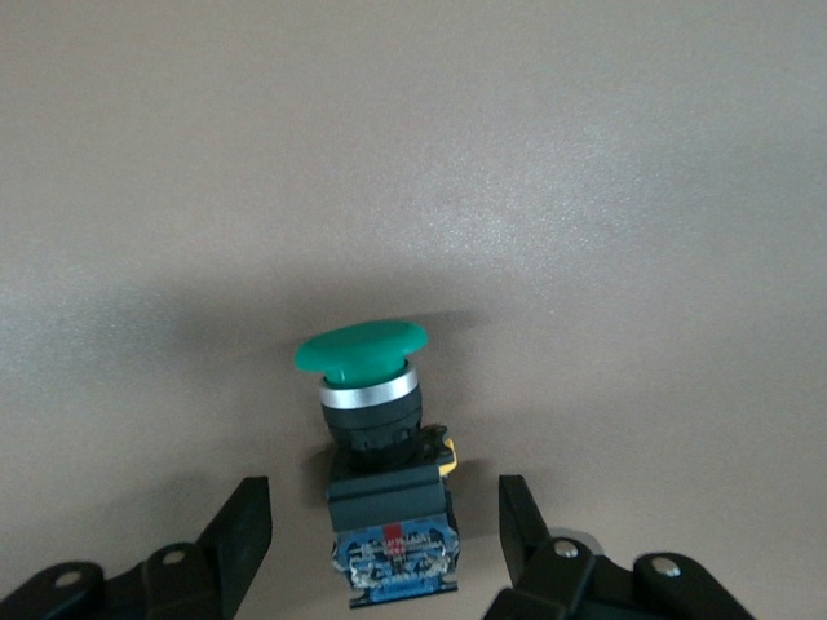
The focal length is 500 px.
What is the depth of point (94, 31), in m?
0.152
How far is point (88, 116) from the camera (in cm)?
15.5
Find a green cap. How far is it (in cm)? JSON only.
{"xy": [357, 355], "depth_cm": 14.0}
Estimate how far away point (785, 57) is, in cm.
15.8
